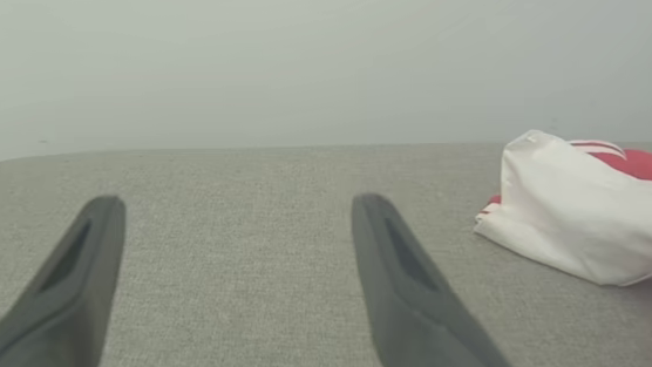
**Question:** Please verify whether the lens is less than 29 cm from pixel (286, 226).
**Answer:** No.

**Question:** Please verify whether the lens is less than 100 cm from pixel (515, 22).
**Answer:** Yes.

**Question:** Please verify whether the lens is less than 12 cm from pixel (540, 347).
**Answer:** No.

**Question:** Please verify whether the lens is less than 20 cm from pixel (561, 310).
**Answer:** No.

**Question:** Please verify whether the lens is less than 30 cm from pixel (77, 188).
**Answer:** No.

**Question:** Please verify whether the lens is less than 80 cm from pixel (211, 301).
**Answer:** Yes.

